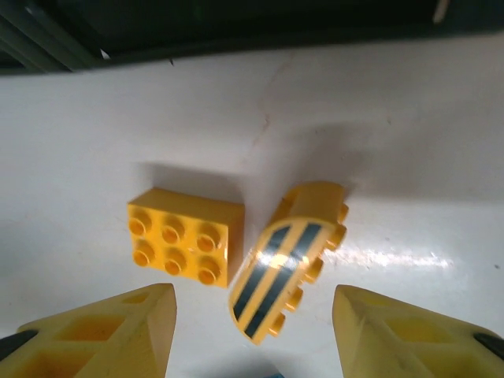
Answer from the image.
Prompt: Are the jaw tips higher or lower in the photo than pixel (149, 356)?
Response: Higher.

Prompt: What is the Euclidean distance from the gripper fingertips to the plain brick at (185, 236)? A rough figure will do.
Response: 5 cm.

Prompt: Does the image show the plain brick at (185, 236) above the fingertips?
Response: Yes.

